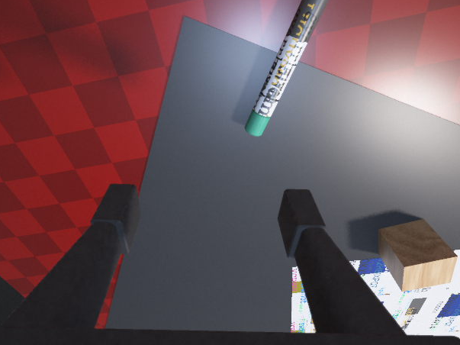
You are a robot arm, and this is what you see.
Query: How far must you still advance to be level with the block, in millimeters? Number only.
Result: 48
Query: how far left-right is the marker relative to the hand
Measure in millimeters.
Result: right by 41
Query: Which way, and how far, should the hand shift sideways to be centered on the block, in millimeters?
Result: right by 158
Query: How far forward is the marker, measured from the fingertips along where the gripper points, in millimeters? Number only.
Result: 65
